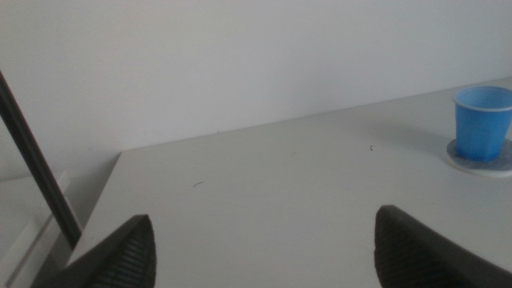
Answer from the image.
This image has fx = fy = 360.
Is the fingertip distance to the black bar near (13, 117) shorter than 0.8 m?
yep
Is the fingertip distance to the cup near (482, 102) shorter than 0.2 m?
nope
